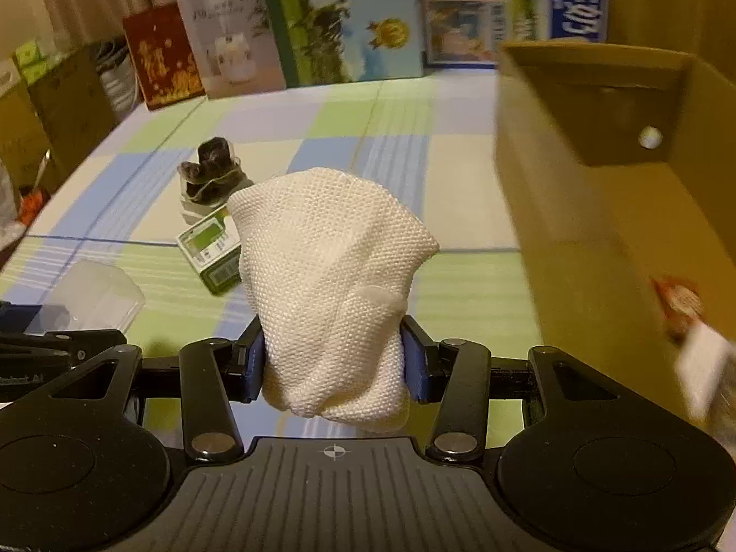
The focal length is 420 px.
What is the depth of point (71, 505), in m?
0.037
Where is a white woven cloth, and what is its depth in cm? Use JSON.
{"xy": [333, 252], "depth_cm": 11.7}
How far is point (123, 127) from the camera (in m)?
0.608
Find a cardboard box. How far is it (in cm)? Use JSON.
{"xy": [606, 212], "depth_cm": 13.6}
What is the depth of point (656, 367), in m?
0.094
